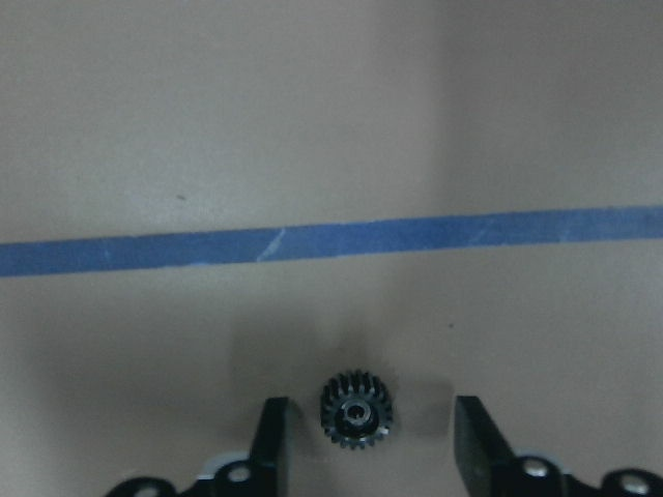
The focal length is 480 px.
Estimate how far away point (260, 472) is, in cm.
11.2
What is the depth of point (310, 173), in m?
0.138
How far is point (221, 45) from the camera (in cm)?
12.9
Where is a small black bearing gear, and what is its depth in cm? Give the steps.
Location: (355, 403)
Edge pixels: (356, 371), (356, 446)
Size in pixels = 446 - 371 = 75 px
Real size: about 2.3 cm
Depth = focal length * real size / size in pixels = 480 * 2.3 / 75 = 14.7 cm
